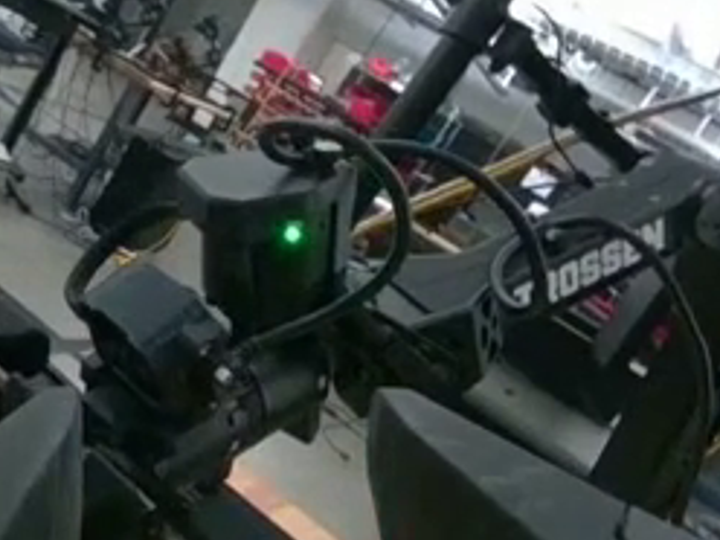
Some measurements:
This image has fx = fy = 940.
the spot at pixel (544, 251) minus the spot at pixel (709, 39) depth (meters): -4.00
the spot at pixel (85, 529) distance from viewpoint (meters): 0.36
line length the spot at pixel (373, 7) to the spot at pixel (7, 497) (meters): 5.12
